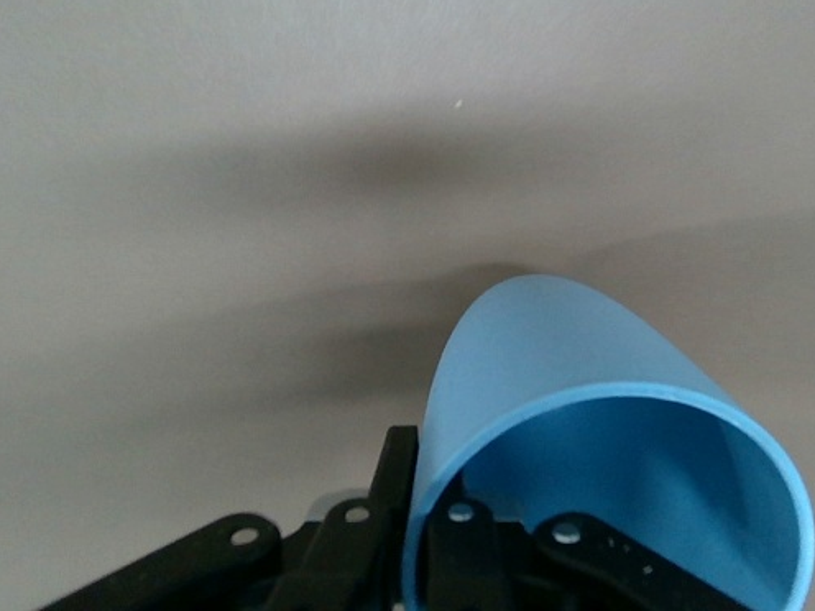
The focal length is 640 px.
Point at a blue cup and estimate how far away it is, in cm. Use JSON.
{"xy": [646, 454], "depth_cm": 17.7}
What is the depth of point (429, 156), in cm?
22.8
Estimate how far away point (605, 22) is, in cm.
21.9
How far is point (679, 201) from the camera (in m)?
0.24
